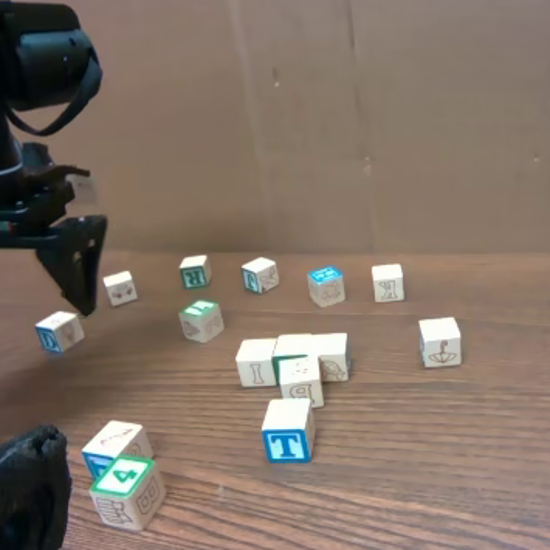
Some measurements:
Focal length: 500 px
Operator: How wide do my fingers need to spread to hold the pale cube at <437, 330>? Give it in meters. Digits only.
Robot: 0.033
